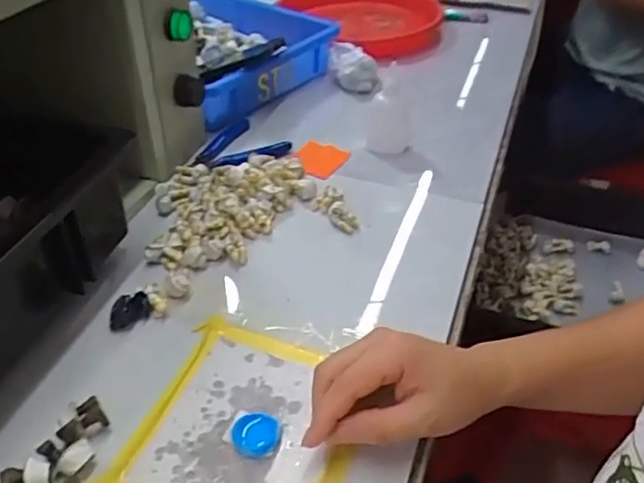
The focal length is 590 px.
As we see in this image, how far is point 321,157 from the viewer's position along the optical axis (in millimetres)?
627

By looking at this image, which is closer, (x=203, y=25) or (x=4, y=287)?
(x=4, y=287)

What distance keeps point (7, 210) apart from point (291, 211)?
25.4 cm

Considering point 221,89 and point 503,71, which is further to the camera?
point 503,71

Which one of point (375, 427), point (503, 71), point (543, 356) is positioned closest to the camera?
point (375, 427)

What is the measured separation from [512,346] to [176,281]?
254 mm

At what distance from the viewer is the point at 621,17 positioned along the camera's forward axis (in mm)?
1056

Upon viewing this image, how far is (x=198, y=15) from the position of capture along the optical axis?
91.2 cm

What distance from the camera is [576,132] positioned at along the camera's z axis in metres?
1.10

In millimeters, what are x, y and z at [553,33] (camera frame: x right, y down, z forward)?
(419, -377, 1079)

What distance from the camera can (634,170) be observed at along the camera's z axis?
3.905 ft

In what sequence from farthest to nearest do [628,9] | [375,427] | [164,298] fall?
1. [628,9]
2. [164,298]
3. [375,427]

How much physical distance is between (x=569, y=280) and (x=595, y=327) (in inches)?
17.17

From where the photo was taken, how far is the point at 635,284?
83.8cm

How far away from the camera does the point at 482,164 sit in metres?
0.64

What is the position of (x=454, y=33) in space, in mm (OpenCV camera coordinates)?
(198, -310, 884)

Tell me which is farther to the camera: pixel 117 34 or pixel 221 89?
pixel 221 89

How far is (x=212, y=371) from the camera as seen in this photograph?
409mm

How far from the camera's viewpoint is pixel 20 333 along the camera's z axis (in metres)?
0.44

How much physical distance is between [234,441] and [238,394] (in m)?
0.04

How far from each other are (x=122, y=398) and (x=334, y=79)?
0.49 metres

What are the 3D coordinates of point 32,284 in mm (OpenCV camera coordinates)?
(-212, 32, 423)

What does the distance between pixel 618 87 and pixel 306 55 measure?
68.6 centimetres
